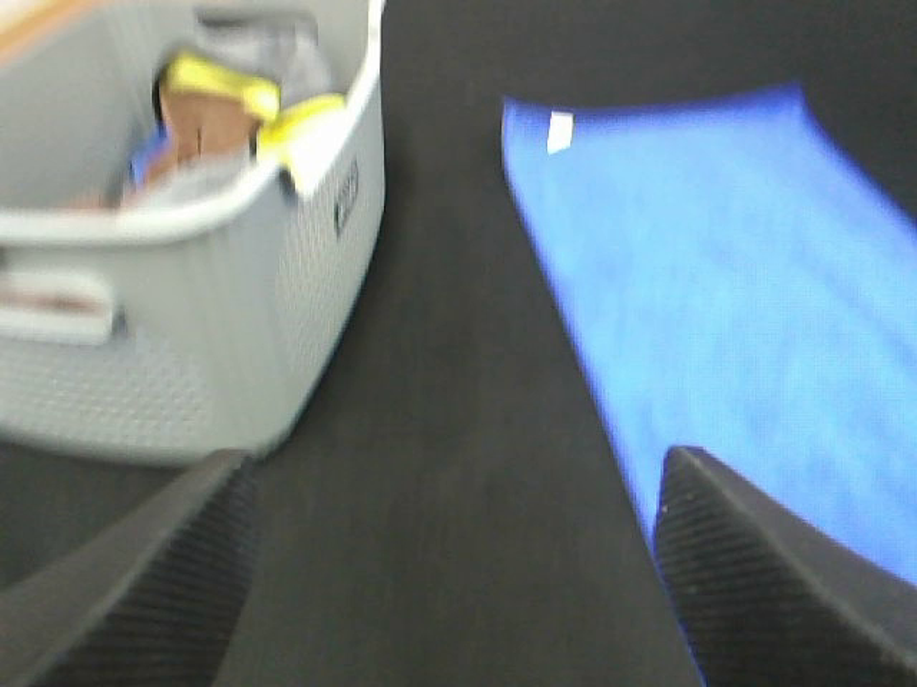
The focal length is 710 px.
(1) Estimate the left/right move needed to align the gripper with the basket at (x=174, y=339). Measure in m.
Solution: left 0.146 m
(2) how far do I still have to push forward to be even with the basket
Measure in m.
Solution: 0.247 m
